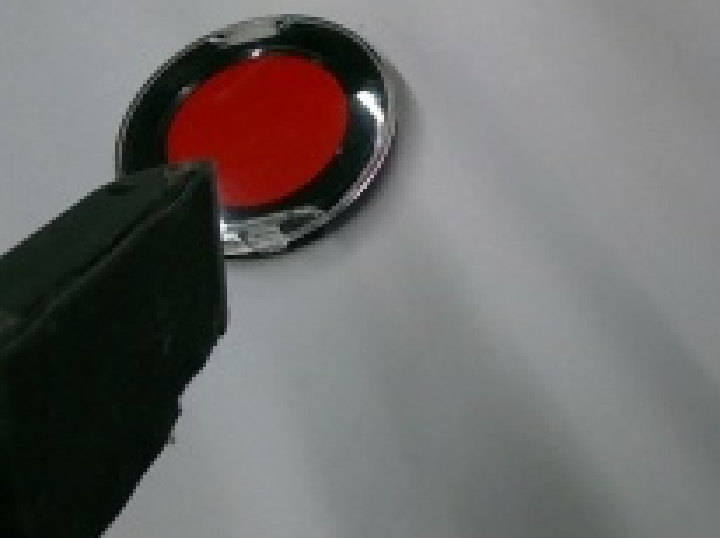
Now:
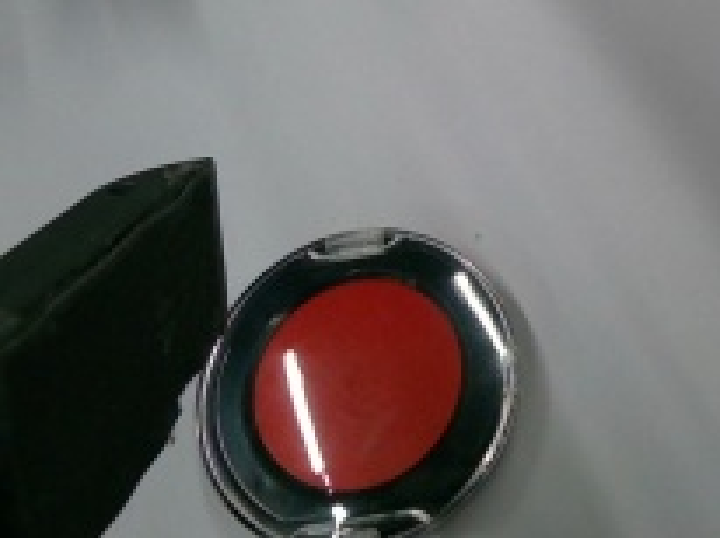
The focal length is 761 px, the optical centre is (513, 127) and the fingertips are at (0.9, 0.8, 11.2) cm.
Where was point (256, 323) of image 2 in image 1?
[170, 90]
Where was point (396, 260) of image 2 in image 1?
[294, 39]
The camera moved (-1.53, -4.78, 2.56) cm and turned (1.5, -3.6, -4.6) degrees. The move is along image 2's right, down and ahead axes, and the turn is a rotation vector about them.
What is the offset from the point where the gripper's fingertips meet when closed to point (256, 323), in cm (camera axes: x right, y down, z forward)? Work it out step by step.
Match in image 1: (170, 90)
Lens distortion: small
With the camera's turn undone = (170, 90) rotated by (-1.5, 3.6, 4.6) degrees = (230, 86)
Disparity in y = 86 − 323 = -237 px
Pixels from centre = 86 − 127 = -41 px
Depth = (focal length × move down − pixels from centre × move ahead) ÷ disparity = (761 × (-4.78) − (-41) × 2.56) ÷ (-237) = (-3637.58 − (-104.96)) ÷ (-237) = -3532.62 ÷ (-237) = 14.9 cm
Right of the camera = (x − centre x) × depth ÷ focal length = (256 − 513) × 14.9 ÷ 761 = -5.0 cm
Down from the camera = (y − centre y) × depth ÷ focal length = (323 − 127) × 14.9 ÷ 761 = 3.8 cm
From the fingertips = (right, down, depth) − fingertips = (-5.0, 3.8, 14.9) − (0.9, 0.8, 11.2) = (-5.9, 3.0, 3.7) cm
Between the fingers? no
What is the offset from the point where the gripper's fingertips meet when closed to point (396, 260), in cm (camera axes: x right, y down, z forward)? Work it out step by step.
Match in image 1: (294, 39)
Lens distortion: small
With the camera's turn undone = (294, 39) rotated by (-1.5, 3.6, 4.6) degrees = (352, 45)
Disparity in y = 45 − 260 = -215 px
Pixels from centre = 45 − 127 = -82 px
Depth = (focal length × move down − pixels from centre × move ahead) ÷ disparity = (761 × (-4.78) − (-82) × 2.56) ÷ (-215) = (-3637.58 − (-209.92)) ÷ (-215) = -3427.66 ÷ (-215) = 15.9 cm
Right of the camera = (x − centre x) × depth ÷ focal length = (396 − 513) × 15.9 ÷ 761 = -2.4 cm
Down from the camera = (y − centre y) × depth ÷ focal length = (260 − 127) × 15.9 ÷ 761 = 2.8 cm
From the fingertips = (right, down, depth) − fingertips = (-2.4, 2.8, 15.9) − (0.9, 0.8, 11.2) = (-3.3, 2.0, 4.7) cm
Between the fingers? no
